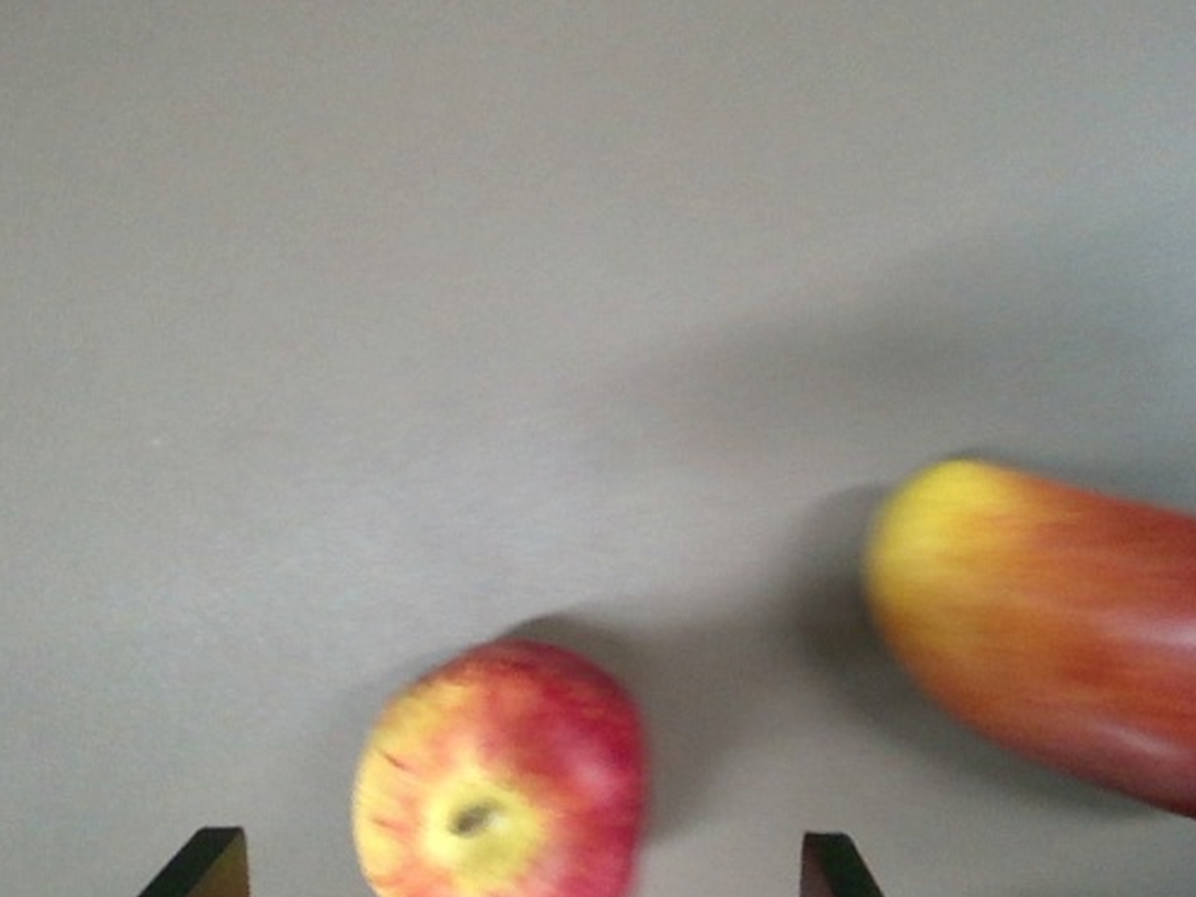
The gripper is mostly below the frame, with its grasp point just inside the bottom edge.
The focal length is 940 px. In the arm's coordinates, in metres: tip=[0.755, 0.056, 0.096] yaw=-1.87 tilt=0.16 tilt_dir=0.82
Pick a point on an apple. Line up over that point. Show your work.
Apple: pixel (503, 770)
Where the gripper would land: (558, 816)
Error right in the picture ≈ -0.011 m
Error up in the picture ≈ 0.010 m
Picture right, in the arm's axes = (cos(yaw), sin(yaw)) = (cos(-1.87), sin(-1.87)) = (-0.295, -0.956)
Picture up, in the arm's axes = (-sin(yaw), cos(yaw)) = (0.956, -0.295)
Move = error right × picture right + error up × picture up = -0.011 × (-0.295, -0.956) + 0.010 × (0.956, -0.295) = (0.013, 0.008) m
New position = tip + move = (0.755, 0.056) + (0.013, 0.008) = (0.768, 0.064) m
Distance to move = √(0.013² + 0.008²) = 0.015 m
Lined up before moving (within 0.02 m)? 0.015 < 0.02, so yes
